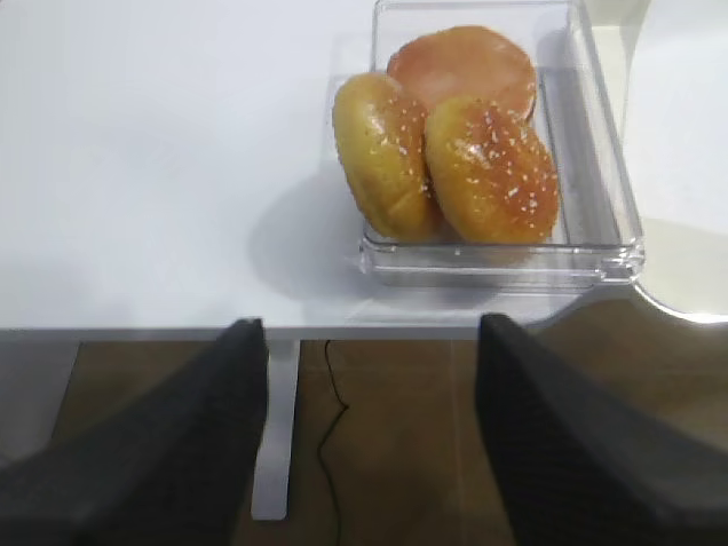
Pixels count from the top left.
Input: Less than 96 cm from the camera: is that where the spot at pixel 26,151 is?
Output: yes
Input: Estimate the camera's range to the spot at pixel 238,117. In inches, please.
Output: 15.5
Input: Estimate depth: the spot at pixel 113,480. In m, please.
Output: 0.062
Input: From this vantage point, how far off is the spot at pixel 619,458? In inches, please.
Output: 2.6
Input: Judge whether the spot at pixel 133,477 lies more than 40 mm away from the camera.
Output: yes
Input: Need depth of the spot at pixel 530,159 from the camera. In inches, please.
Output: 10.6
